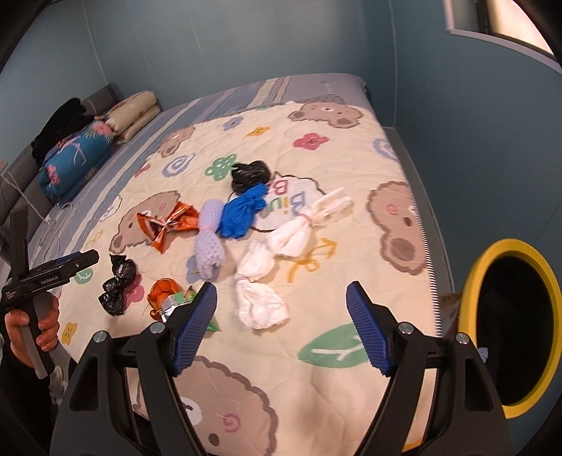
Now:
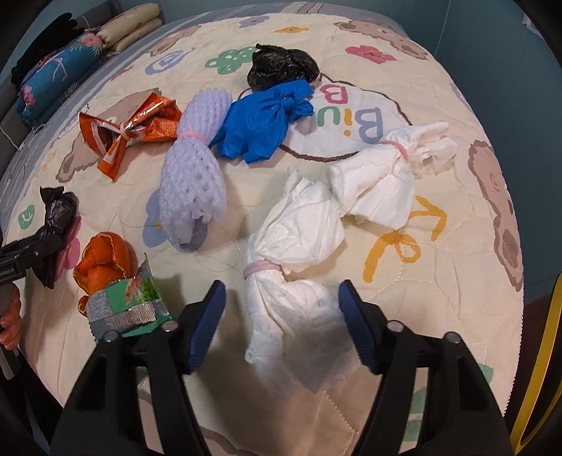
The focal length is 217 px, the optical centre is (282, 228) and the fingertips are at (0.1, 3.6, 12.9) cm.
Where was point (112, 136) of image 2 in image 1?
[158, 227]
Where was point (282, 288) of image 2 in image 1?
[248, 285]
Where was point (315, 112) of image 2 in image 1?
[268, 204]
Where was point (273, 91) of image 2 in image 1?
[244, 196]
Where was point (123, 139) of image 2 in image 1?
[165, 229]
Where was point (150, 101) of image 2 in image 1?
[178, 206]
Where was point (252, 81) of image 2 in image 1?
[234, 188]
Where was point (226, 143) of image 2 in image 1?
[224, 230]
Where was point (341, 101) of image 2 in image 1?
[283, 192]
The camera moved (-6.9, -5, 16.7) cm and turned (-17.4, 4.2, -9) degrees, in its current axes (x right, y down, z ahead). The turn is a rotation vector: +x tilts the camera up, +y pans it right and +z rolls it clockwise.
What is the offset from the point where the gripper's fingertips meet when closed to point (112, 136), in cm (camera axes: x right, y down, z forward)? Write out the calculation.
In image 1: (158, 227)
Lens distortion: too large to triangulate
Estimated depth ≈ 17.1 cm
Right of the camera ≈ -19.1 cm
Down from the camera ≈ -10.3 cm
Offset = (right, down, depth) - fingertips = (-19.1, -10.3, 17.1) - (0.1, 3.6, 12.9) = (-19.2, -13.9, 4.2) cm
If I closed now, would that point be between the fingertips? no
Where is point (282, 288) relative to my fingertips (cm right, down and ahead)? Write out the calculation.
In image 1: (248, 285)
Lens distortion: small
Corrected for the turn = (248, 285) rotated by (17.4, -4.2, 9) degrees = (229, 211)
Disparity in y = 211 - 288 = -77 px
Pixels from centre = 211 - 228 = -17 px
Depth = (focal length * move down - pixels from centre * move ahead) / disparity = (217 * (-5) - (-17) * 16.7) / (-77) = (-1085 - (-283.9)) / (-77) = -801.1 / (-77) = 10.4 cm
Right of the camera = (x - centre x) * depth / focal length = (282 - 282) * 10.4 / 217 = 0.0 cm
Down from the camera = (y - centre y) * depth / focal length = (288 - 228) * 10.4 / 217 = 2.9 cm
Offset = (right, down, depth) - fingertips = (0.0, 2.9, 10.4) - (0.1, 3.6, 12.9) = (-0.1, -0.7, -2.5) cm
If I closed now, would that point be between the fingertips? maybe
